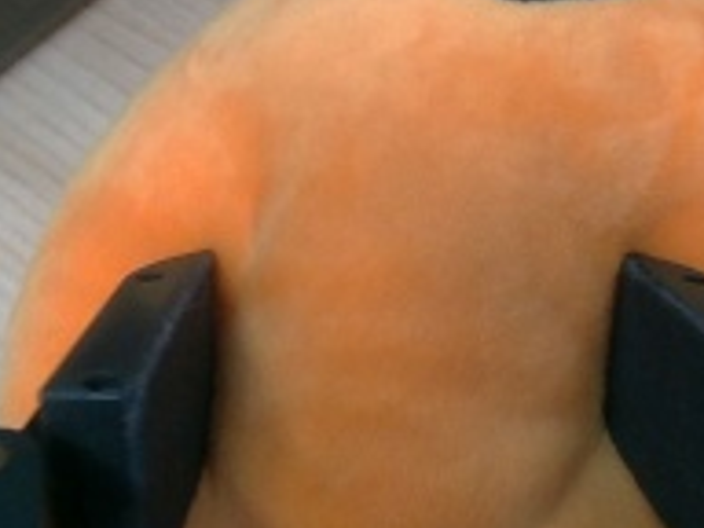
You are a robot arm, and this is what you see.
Is it the spot at (x=111, y=254) or the spot at (x=669, y=434) that's farther from the camera?
The spot at (x=111, y=254)

depth from camera for the plush toy at (x=511, y=100)
(in inches) No need to be exact. Spell it out.
Four inches

Tell me how far it is between the spot at (x=496, y=276) and the spot at (x=368, y=423). (in inches) No need to be exact. Spell it out.
One inch

What's the depth to the spot at (x=526, y=225)? (in inches) No need to be exact. Spell it out.
Four inches

Please determine how far apart the spot at (x=148, y=287) and the plush toy at (x=511, y=100) are. (in inches) No need to be exact. Spell it out.
Two inches

What's the depth to the spot at (x=368, y=423)? (in inches) No need to be exact. Spell it out.
Four inches

